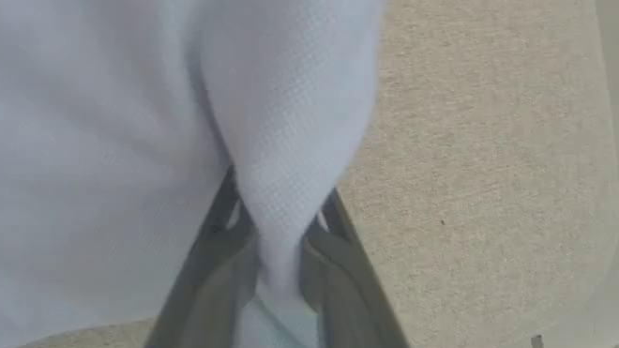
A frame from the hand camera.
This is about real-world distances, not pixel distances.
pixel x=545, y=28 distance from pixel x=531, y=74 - 29mm
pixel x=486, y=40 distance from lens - 243mm
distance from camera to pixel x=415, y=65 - 226mm
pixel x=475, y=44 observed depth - 240mm
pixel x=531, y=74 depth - 250mm
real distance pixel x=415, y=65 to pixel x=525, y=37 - 70mm
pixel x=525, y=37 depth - 251mm
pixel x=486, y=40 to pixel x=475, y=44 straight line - 7mm
